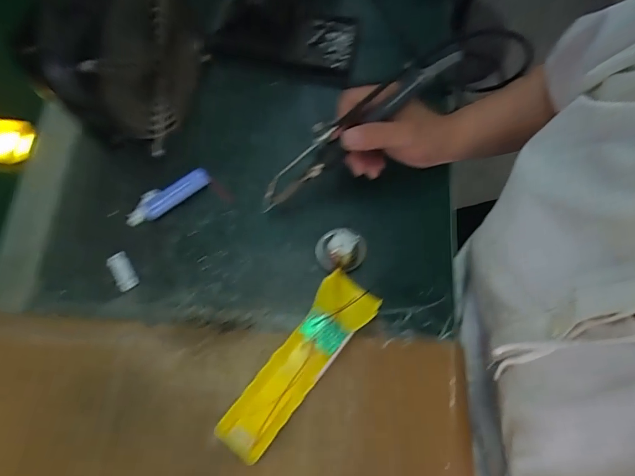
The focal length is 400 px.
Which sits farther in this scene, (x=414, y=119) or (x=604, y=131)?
(x=414, y=119)

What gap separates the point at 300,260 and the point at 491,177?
0.849ft

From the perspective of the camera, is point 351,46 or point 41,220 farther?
point 351,46

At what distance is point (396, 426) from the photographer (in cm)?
32.4

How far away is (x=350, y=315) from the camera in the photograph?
33.4 cm

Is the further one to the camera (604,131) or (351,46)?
(351,46)

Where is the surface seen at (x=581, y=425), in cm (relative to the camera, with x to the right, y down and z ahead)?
(15.0, 10.7, 22.0)

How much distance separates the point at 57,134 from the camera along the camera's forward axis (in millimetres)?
407

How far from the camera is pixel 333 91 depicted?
1.400 feet

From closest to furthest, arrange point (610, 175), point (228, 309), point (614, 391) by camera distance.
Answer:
1. point (614, 391)
2. point (610, 175)
3. point (228, 309)

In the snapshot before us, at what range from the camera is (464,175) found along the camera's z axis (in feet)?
1.509

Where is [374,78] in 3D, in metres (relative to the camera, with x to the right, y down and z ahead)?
(0.062, -0.173, 0.428)

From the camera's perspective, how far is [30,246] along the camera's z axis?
37.5 cm

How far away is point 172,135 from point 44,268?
0.170m

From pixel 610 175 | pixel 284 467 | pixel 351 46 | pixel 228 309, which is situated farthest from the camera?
pixel 351 46

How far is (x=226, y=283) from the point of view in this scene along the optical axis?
37.5 centimetres

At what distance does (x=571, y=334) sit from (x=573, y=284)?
30 mm

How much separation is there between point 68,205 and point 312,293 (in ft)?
0.819

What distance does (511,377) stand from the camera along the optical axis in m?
0.276

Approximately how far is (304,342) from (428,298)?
123mm

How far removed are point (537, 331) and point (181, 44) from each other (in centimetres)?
37.7

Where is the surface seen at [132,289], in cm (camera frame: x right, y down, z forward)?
(-16.9, 4.7, 36.9)

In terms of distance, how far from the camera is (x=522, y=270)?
0.275 m
